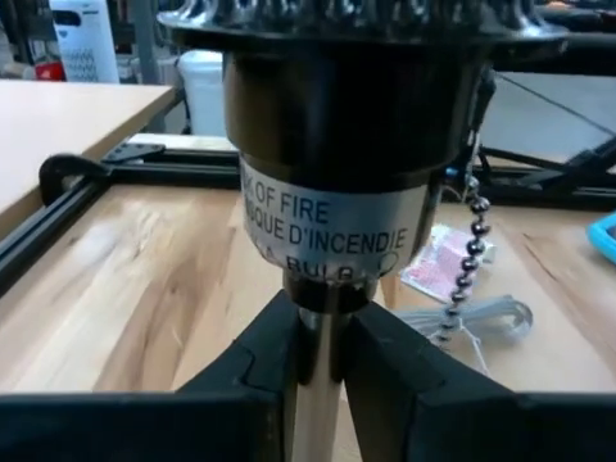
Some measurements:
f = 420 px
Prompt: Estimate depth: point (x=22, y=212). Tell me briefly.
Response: The camera is 415 mm from point (x=22, y=212).

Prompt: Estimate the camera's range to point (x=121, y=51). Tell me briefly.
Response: 2378 mm.

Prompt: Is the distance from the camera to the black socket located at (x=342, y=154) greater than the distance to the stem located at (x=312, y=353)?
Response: No

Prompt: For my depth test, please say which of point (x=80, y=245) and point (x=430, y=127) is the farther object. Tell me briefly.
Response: Point (x=80, y=245) is the farther one.

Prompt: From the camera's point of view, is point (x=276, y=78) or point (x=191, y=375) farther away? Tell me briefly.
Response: The farther one is point (x=191, y=375).

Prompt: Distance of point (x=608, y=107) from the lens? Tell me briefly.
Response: About 3746 mm.

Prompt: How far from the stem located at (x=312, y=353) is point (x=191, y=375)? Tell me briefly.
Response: About 188 mm, straight-line.

